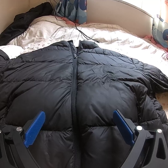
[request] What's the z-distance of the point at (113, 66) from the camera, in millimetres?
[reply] ~264mm.
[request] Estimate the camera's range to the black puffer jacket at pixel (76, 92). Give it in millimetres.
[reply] ~164mm.
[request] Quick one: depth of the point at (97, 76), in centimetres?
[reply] ~21.9cm.
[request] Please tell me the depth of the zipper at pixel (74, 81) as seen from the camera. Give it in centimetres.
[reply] ~20.2cm.
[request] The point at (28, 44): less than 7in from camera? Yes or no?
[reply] No.
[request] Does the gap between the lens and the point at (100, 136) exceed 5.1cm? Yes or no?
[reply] Yes.
